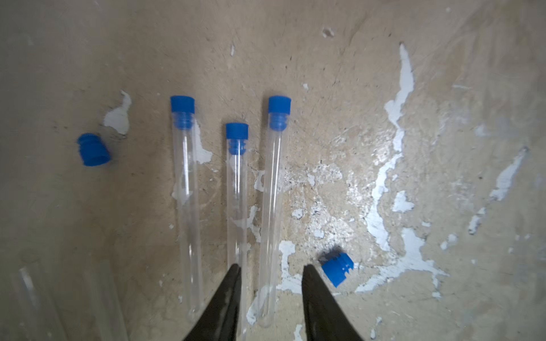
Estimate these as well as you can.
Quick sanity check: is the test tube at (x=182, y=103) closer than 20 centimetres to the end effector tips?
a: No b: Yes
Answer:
b
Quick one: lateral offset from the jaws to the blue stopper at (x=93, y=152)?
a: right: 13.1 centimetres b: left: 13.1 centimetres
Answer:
b
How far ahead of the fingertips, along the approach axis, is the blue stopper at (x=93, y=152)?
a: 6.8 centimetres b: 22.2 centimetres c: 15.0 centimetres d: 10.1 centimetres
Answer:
a
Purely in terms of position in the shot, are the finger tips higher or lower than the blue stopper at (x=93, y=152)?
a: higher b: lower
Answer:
b
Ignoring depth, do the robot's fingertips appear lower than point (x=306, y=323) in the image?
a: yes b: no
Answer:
b
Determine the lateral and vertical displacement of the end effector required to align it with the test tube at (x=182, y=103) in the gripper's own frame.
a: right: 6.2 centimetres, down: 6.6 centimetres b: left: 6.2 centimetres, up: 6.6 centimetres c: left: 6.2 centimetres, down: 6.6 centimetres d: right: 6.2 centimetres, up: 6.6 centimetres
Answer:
b
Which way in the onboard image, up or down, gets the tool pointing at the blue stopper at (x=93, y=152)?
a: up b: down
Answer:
a
